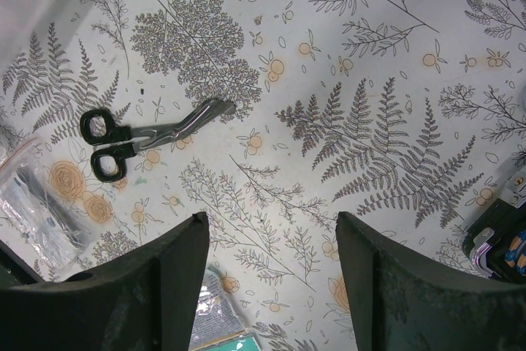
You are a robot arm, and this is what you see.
how far is the scissors near (162, 134) in front of gripper along the direction its pointing
Answer in inches. Leave out the unit. -> 4.6
Where is the scissors near (162, 134) left-right relative to the gripper fingers, and how far (inches)? -> 3.7 to the left
